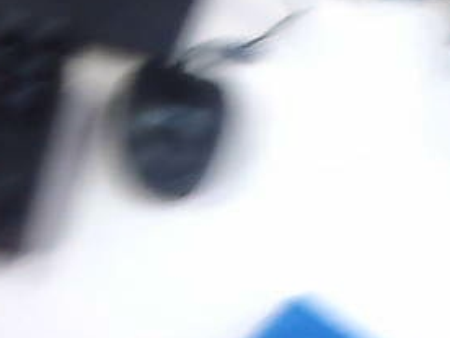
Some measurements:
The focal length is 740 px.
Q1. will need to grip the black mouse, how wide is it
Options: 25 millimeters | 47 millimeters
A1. 47 millimeters

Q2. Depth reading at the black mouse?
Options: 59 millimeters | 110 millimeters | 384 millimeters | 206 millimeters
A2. 384 millimeters

